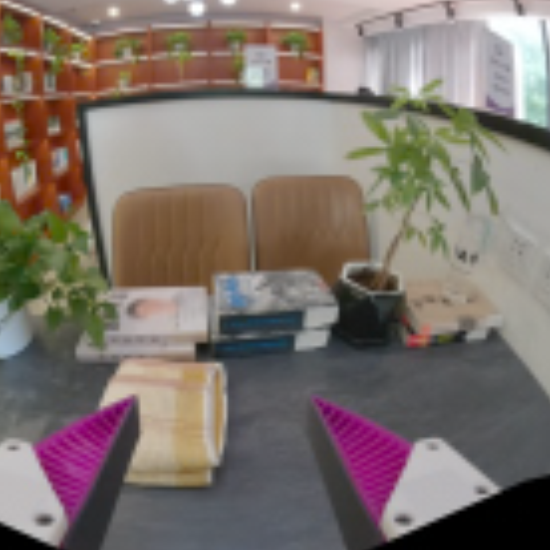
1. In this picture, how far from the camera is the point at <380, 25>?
Around 11.0 ft.
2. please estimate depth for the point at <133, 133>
Around 4.5 ft.
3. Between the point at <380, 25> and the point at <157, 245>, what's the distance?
Around 13.7 ft.
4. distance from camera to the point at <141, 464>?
Around 1.2 ft.
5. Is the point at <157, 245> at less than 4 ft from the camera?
Yes.
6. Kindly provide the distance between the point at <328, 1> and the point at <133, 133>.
Around 10.9 ft.
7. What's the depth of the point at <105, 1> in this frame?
Around 8.3 ft.
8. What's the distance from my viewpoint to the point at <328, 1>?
Around 10.1 ft.
